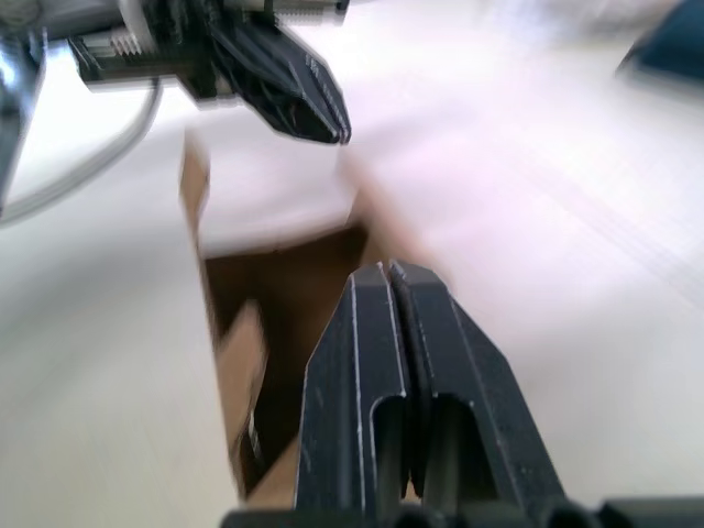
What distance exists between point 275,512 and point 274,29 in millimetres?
170

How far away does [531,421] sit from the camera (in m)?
0.060

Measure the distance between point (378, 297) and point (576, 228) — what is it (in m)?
0.227

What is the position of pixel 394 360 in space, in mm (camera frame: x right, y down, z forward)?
(6, 14, 64)

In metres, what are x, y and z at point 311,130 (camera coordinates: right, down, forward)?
(-0.016, -0.049, 0.158)

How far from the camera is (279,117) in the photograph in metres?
0.165

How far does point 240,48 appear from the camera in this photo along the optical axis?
16.3 cm

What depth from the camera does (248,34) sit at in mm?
164

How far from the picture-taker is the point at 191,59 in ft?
0.582

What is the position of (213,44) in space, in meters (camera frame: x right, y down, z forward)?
(-0.057, -0.088, 0.171)

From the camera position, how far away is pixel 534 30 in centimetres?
48.4

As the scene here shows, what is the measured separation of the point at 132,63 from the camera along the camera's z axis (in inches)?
6.52

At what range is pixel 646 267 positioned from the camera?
0.233 metres

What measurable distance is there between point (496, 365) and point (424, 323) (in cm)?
1.2

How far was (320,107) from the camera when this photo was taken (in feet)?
0.501
